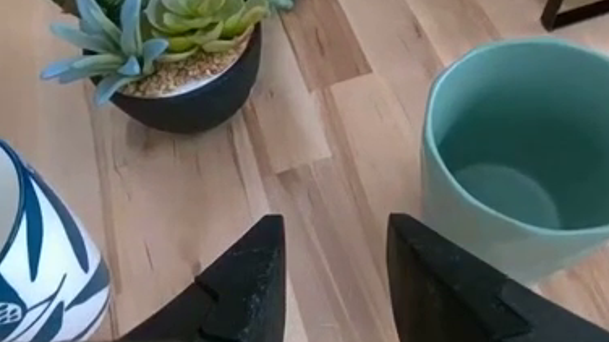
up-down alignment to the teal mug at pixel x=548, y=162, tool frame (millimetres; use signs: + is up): -44
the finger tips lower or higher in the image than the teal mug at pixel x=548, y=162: lower
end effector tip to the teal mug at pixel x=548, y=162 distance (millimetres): 193
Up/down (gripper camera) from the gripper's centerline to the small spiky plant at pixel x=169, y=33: up
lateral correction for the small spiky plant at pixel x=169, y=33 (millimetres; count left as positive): 74
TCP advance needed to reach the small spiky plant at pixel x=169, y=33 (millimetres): 176
